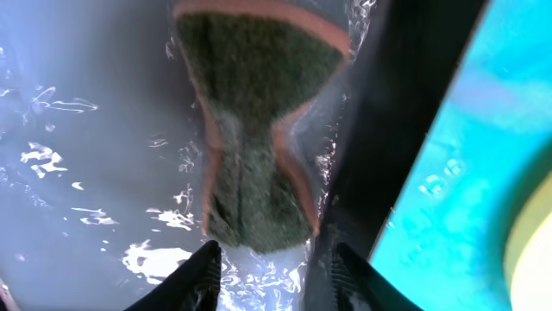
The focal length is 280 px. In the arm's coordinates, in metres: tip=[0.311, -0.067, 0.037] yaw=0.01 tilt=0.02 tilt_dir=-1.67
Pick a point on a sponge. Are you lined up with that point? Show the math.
Sponge: at (265, 51)
Spot straight below the gripper: (275, 192)
Error right in the image ≈ -0.004 m
Error up in the image ≈ 0.061 m
Image right, in the arm's axes = (cos(yaw), sin(yaw)) = (cos(0.01), sin(0.01)) = (1.000, 0.010)
Image up, in the arm's axes = (-sin(yaw), cos(yaw)) = (-0.010, 1.000)
Move = error right · image right + error up · image up = -0.004 · (1.000, 0.010) + 0.061 · (-0.010, 1.000) = (-0.005, 0.061) m
Goal = tip + move = (0.311, -0.067) + (-0.005, 0.061) = (0.306, -0.006) m
Length of the move = √((-0.005)² + 0.061²) = 0.061 m
Lined up (within 0.02 m)? 0.061 ≥ 0.02, so no
